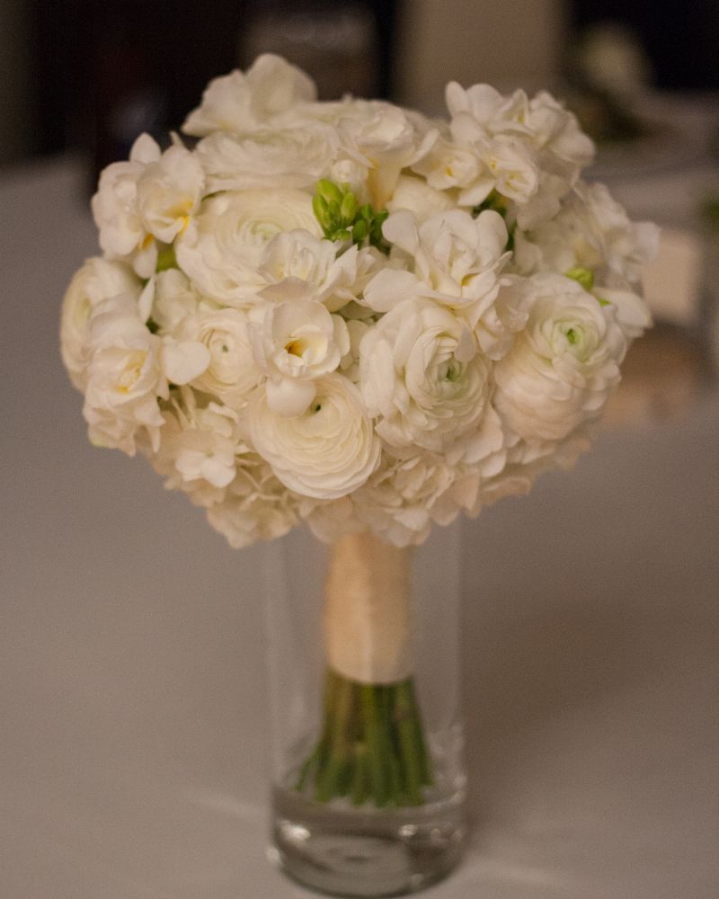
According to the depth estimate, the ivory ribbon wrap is 82.4 centimeters from the camera.
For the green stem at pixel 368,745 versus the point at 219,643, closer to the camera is the green stem at pixel 368,745.
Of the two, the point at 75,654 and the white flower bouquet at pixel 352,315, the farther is the point at 75,654.
